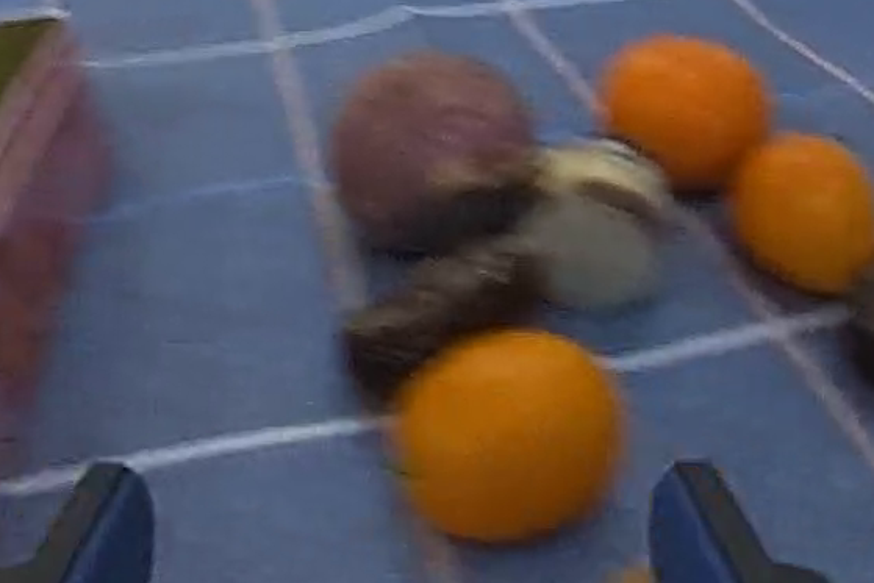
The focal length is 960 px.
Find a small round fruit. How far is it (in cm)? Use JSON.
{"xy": [505, 439], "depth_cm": 14.9}
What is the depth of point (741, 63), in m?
0.238
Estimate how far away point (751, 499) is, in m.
0.165
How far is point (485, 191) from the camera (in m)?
0.205
